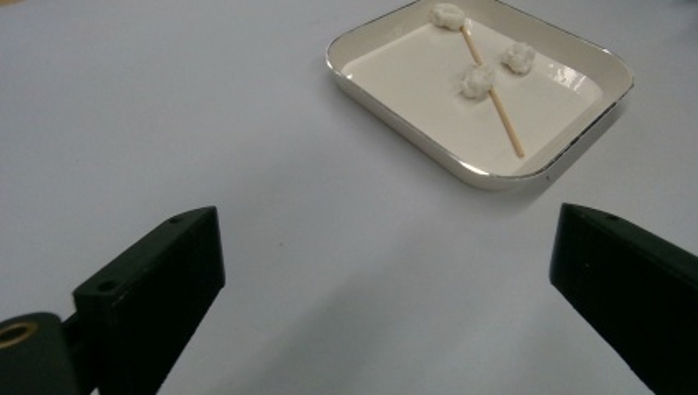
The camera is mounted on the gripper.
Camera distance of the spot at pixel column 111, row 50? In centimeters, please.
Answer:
About 25.3 cm
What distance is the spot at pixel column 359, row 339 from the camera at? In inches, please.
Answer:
About 5.5 in
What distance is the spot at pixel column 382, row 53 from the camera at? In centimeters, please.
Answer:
About 25.1 cm
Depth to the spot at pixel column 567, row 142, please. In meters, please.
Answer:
About 0.202 m
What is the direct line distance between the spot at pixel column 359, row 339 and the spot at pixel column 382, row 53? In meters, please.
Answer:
About 0.193 m
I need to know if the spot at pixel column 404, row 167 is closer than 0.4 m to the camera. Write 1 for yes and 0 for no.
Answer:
1
